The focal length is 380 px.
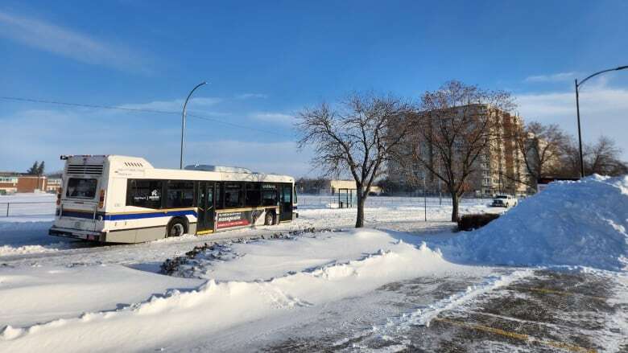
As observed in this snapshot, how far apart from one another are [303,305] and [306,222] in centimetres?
1833

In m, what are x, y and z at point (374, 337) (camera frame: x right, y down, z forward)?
(0.80, 2.12, 4.98)

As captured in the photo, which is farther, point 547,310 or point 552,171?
point 552,171

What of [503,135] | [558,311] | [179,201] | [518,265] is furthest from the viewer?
[503,135]

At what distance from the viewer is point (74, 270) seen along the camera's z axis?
6918mm

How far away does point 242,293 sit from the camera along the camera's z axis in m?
6.34

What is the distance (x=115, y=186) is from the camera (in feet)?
43.3

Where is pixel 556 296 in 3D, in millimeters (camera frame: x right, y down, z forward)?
(4676, 2311, 7305)

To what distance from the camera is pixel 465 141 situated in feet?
84.1

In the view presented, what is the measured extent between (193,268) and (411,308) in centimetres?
440

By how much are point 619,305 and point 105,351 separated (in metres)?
8.12

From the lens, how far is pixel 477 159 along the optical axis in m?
27.9

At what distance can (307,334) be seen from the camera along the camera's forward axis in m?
5.09

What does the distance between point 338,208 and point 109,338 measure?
3552 cm

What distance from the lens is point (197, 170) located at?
17.1 metres

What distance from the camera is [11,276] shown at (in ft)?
19.3

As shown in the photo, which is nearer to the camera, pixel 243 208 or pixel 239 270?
pixel 239 270

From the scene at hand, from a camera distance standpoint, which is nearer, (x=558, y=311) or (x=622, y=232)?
(x=558, y=311)

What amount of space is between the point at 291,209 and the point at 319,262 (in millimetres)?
14809

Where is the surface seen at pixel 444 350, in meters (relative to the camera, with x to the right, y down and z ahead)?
(1.57, 2.10, 4.59)

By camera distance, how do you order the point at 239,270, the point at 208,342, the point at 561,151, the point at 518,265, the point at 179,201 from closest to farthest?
the point at 208,342, the point at 239,270, the point at 518,265, the point at 179,201, the point at 561,151

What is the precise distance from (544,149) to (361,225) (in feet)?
115

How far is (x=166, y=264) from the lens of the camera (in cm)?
855
